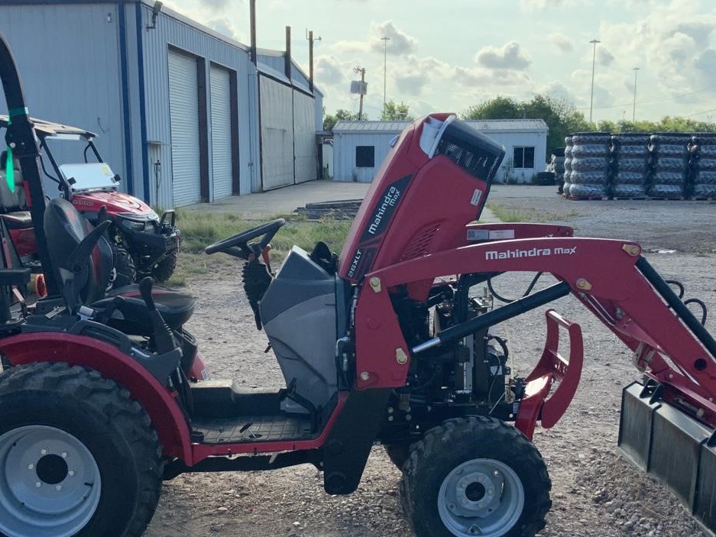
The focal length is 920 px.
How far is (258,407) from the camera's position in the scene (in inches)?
178

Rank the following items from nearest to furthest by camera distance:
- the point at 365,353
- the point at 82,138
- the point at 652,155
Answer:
1. the point at 365,353
2. the point at 82,138
3. the point at 652,155

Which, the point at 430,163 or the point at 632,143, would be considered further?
the point at 632,143

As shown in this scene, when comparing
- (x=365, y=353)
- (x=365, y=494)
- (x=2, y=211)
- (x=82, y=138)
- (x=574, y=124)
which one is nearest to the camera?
(x=365, y=353)

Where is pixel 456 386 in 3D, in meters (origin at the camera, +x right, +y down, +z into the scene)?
(0.46, 0.55, 4.29)

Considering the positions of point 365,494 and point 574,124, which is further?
point 574,124

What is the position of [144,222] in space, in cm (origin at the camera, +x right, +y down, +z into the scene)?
(-261, -56, 1127)

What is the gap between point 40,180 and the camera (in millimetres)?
4497

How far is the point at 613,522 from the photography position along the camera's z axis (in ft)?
14.8

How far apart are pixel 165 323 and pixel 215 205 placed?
24346mm

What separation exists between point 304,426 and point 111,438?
3.09ft

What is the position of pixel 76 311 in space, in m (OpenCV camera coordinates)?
(-1.25, 0.19, 4.07)

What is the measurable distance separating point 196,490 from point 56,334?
1471 millimetres

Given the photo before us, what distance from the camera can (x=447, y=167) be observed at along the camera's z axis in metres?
4.11

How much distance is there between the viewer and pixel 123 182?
858 inches

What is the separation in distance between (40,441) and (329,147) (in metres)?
54.0

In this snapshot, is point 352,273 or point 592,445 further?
point 592,445

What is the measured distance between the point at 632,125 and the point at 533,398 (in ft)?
203

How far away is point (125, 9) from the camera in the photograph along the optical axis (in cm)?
2145

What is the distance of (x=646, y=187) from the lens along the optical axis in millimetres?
30638

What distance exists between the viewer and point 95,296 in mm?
4478

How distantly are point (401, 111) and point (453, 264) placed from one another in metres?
77.3

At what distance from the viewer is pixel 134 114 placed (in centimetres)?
2179
